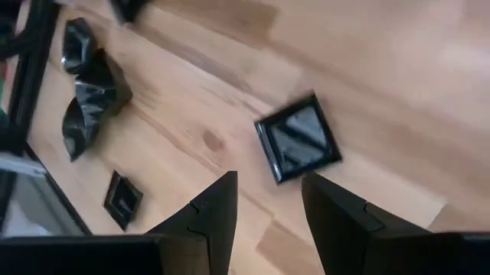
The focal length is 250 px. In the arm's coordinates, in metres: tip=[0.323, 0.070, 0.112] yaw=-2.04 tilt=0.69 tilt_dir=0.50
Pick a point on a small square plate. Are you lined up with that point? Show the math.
Small square plate: pixel (298, 145)
Spot straight below the gripper: (341, 159)
Error right in the image ≈ -0.035 m
Error up in the image ≈ 0.011 m
Image right, in the arm's axes = (cos(yaw), sin(yaw)) = (cos(-2.04), sin(-2.04)) = (-0.452, -0.892)
Image up, in the arm's axes = (-sin(yaw), cos(yaw)) = (0.892, -0.452)
Move = error right * image right + error up * image up = -0.035 * (-0.452, -0.892) + 0.011 * (0.892, -0.452) = (0.026, 0.026) m
New position = tip + move = (0.323, 0.070) + (0.026, 0.026) = (0.349, 0.096) m
Length of the move = sqrt(0.026^2 + 0.026^2) = 0.037 m
Lined up (within 0.02 m)? 0.037 >= 0.02, so no
